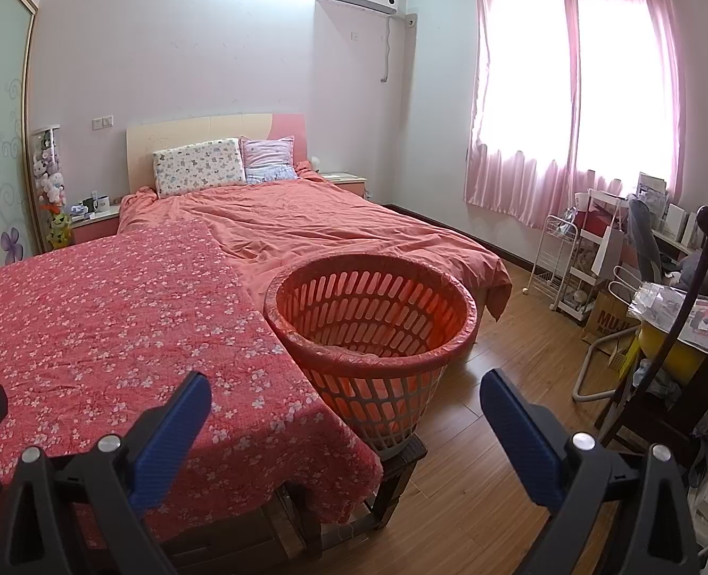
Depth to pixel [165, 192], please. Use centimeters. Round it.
194 cm

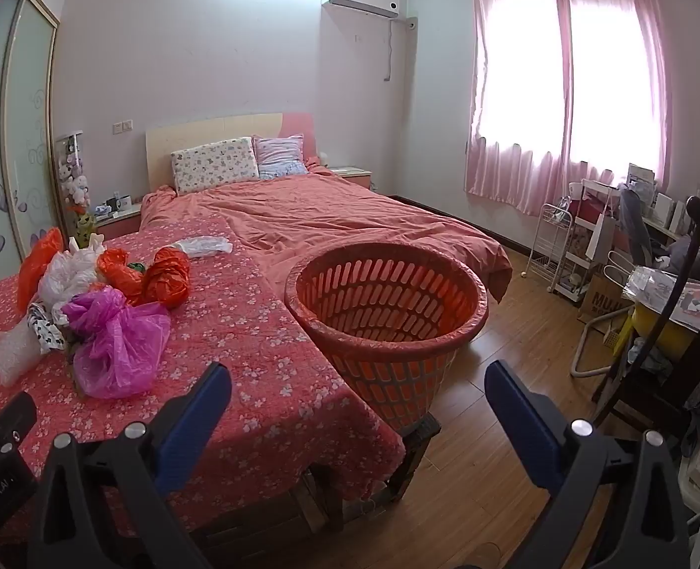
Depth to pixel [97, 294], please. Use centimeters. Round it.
24 cm

